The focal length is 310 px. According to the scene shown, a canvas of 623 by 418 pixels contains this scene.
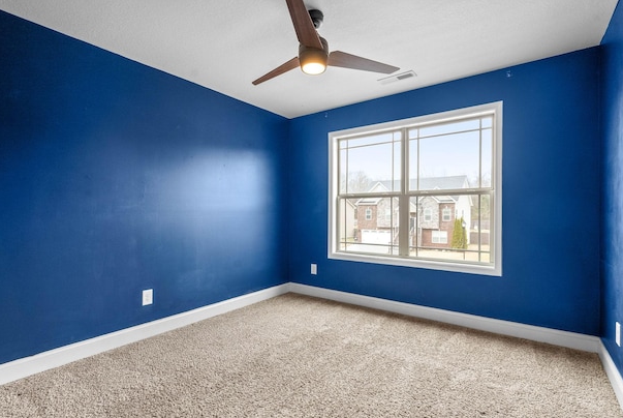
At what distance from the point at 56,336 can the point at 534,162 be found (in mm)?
4145

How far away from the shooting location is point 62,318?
232cm

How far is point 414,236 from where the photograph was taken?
3574 mm

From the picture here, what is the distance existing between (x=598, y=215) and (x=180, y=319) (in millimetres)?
3813

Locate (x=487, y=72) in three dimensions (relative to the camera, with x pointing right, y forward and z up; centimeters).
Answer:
(170, 303, 132)

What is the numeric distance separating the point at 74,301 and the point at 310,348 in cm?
189

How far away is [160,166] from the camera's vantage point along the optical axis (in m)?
2.99

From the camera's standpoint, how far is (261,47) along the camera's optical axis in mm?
2560

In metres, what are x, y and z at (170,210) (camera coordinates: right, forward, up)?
(-1.39, 3.07, -0.02)

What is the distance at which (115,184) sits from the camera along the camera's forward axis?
2653 mm

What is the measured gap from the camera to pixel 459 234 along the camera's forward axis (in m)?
3.29

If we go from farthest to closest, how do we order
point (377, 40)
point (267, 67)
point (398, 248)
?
point (398, 248), point (267, 67), point (377, 40)

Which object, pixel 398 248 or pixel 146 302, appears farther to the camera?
pixel 398 248

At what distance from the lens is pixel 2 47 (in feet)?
6.86

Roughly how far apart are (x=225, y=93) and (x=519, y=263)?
11.5 ft

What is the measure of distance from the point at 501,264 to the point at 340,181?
6.86 ft

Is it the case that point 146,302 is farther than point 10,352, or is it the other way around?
point 146,302

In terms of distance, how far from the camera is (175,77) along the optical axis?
311 centimetres

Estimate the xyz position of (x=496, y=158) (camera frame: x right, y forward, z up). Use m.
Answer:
(1.77, 2.98, 0.48)

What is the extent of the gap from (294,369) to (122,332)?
1.57m

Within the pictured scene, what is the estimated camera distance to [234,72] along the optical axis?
3055 mm

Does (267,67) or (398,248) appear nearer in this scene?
(267,67)

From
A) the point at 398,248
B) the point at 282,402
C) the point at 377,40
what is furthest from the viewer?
the point at 398,248
